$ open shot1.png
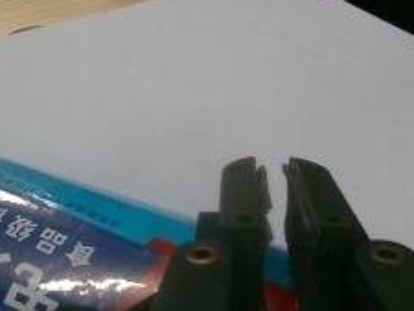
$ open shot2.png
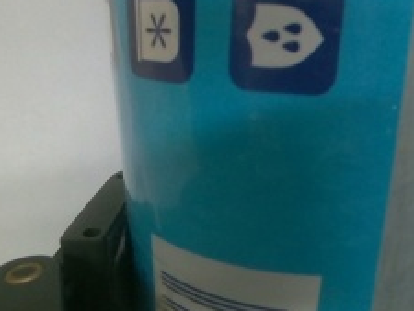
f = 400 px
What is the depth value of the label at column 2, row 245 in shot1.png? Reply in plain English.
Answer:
Looks like 9.9cm.
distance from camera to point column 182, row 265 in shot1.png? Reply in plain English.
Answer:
The camera is 6.6cm from point column 182, row 265 in shot1.png.
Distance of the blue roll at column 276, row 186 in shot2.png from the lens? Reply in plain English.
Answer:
That's 5.5cm.
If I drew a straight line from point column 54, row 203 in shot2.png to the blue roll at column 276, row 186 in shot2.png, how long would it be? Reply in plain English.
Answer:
They're about 13.8cm apart.
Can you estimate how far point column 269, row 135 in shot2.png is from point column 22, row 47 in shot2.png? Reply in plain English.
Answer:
roughly 14.6cm
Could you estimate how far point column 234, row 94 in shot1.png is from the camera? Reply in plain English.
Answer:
I'd estimate 25.0cm.
